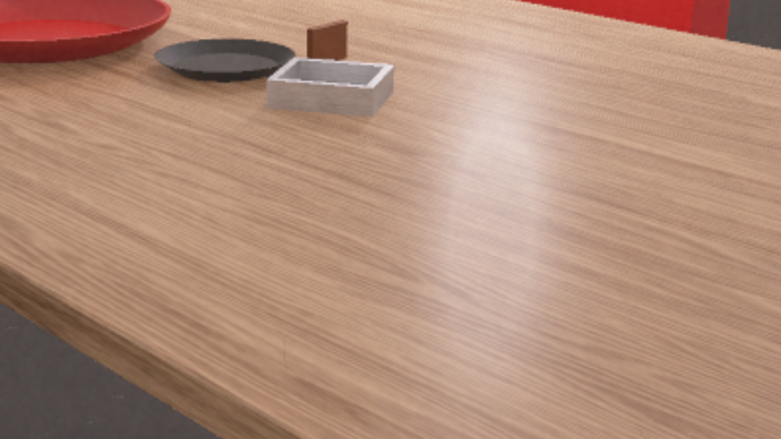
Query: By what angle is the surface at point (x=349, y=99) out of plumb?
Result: 0 deg
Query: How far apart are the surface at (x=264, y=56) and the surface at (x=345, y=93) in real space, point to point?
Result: 206 millimetres
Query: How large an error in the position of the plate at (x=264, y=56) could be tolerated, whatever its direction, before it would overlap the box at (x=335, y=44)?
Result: 12 millimetres
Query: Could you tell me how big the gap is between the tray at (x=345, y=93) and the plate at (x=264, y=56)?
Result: 18 millimetres
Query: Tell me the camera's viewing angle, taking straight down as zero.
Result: 69 deg
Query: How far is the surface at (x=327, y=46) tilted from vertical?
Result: 0 deg
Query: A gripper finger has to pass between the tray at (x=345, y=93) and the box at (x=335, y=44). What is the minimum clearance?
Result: 64 millimetres
